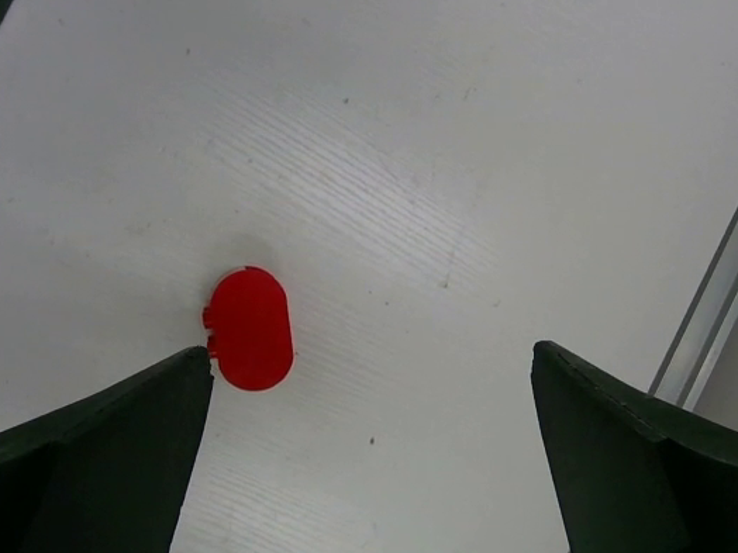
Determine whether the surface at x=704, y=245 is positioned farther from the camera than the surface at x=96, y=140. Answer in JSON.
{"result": true}
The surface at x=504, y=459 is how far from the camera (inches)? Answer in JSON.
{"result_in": 14.4}
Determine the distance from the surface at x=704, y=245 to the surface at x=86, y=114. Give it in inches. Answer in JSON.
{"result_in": 16.0}
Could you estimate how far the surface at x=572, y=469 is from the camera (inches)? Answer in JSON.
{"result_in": 4.5}
